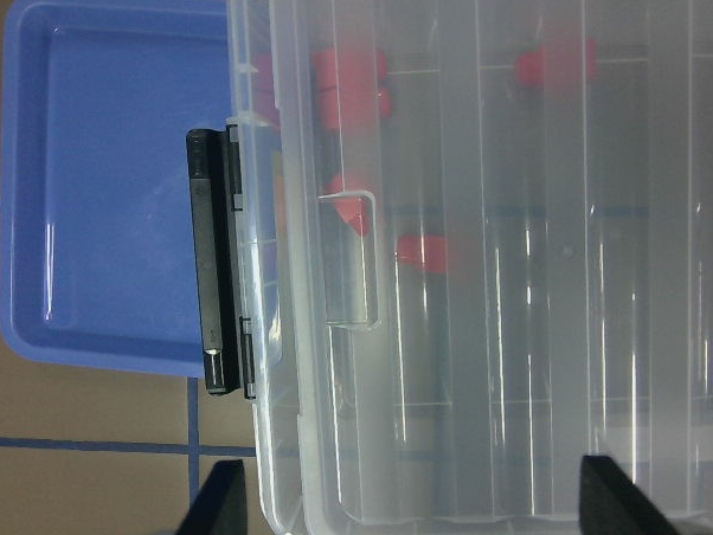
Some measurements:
Looking through the camera, the handle at 216,258 is about 356 mm away.
Looking through the camera, the spot at 102,274 is about 521 mm away.
Looking through the camera, the spot at 255,526 is about 534 mm away.
Looking through the camera, the spot at 64,21 is about 496 mm away.
Looking through the camera, the spot at 168,8 is about 471 mm away.
Looking through the camera, the spot at 13,359 is about 537 mm away.
From the viewpoint of this photo, the spot at 122,523 is 548 mm away.
Measured from the camera, the spot at 186,488 is 539 mm away.
